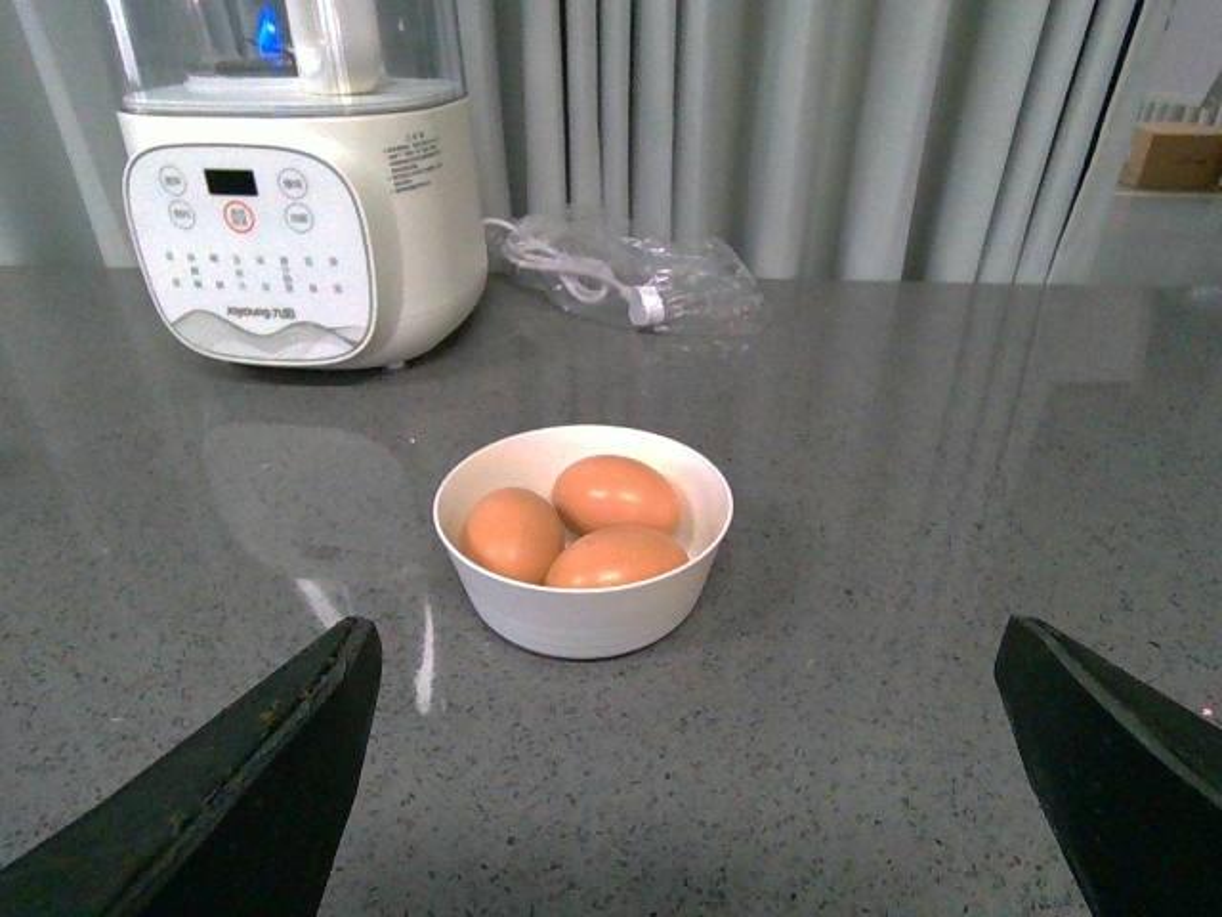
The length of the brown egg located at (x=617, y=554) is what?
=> ~49 mm
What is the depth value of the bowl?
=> ~270 mm
